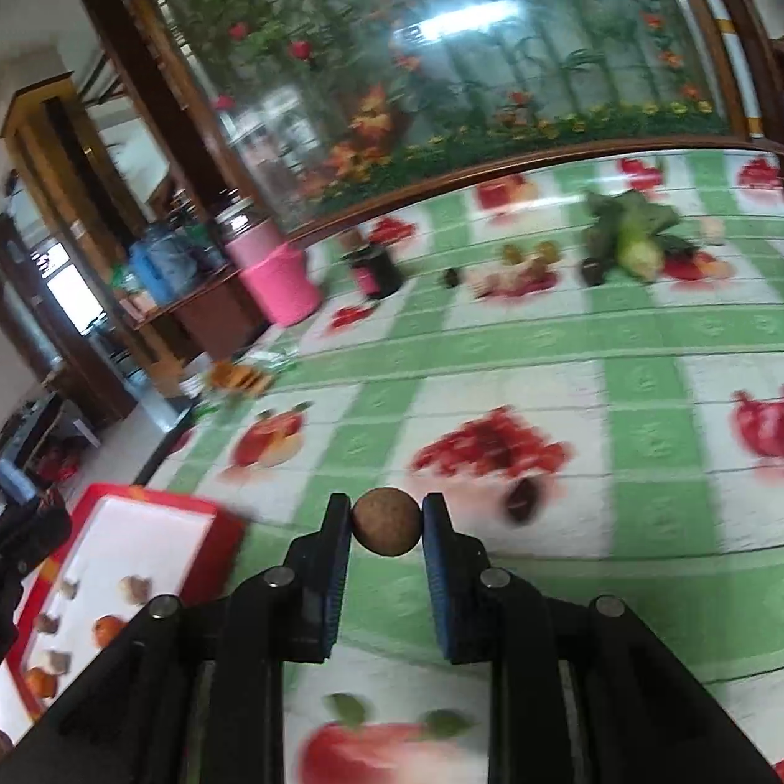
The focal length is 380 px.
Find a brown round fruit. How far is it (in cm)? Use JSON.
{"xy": [386, 515], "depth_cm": 11.2}
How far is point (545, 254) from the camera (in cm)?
34.4
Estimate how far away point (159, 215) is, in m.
1.64
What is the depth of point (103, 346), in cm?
339.6
